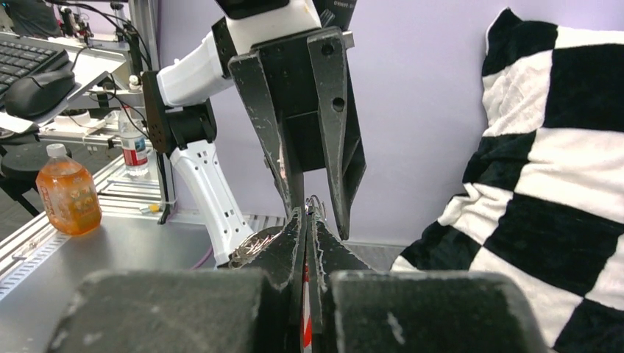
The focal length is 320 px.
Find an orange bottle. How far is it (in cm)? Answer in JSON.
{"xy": [65, 185], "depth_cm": 64.7}
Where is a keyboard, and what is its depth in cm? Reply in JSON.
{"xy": [29, 59], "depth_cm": 50.8}
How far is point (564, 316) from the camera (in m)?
0.52
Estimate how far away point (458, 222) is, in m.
0.67
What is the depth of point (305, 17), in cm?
20.1
